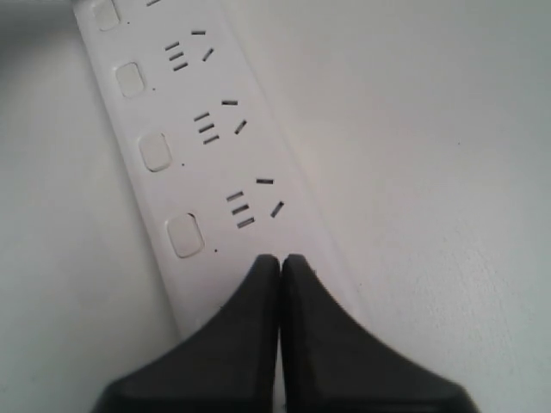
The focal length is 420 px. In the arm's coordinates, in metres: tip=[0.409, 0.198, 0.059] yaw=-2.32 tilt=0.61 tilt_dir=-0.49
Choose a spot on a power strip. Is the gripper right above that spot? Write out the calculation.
Power strip: at (222, 194)
Spot straight below the gripper: (303, 300)
Gap right in the image ≈ -0.034 m
Gap up in the image ≈ 0.045 m
Image right, in the arm's axes = (cos(yaw), sin(yaw)) = (cos(-2.32), sin(-2.32)) = (-0.681, -0.732)
Image up, in the arm's axes = (-sin(yaw), cos(yaw)) = (0.732, -0.681)
Move = gap right × image right + gap up × image up = -0.034 × (-0.681, -0.732) + 0.045 × (0.732, -0.681) = (0.056, -0.006) m
Target = tip + move = (0.409, 0.198) + (0.056, -0.006) = (0.465, 0.192) m
Length of the move = √(0.056² + (-0.006)²) = 0.056 m
Lined up (within 0.02 m)? 0.056 ≥ 0.02, so no
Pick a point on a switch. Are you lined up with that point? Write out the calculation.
Switch: at (184, 234)
Spot straight below the gripper: (303, 300)
Gap right in the image ≈ -0.049 m
Gap up in the image ≈ 0.027 m
Image right, in the arm's axes = (cos(yaw), sin(yaw)) = (cos(-2.32), sin(-2.32)) = (-0.681, -0.732)
Image up, in the arm's axes = (-sin(yaw), cos(yaw)) = (0.732, -0.681)
Move = gap right × image right + gap up × image up = -0.049 × (-0.681, -0.732) + 0.027 × (0.732, -0.681) = (0.053, 0.017) m
Target = tip + move = (0.409, 0.198) + (0.053, 0.017) = (0.462, 0.215) m
Length of the move = √(0.053² + 0.017²) = 0.056 m
Lined up (within 0.02 m)? 0.056 ≥ 0.02, so no
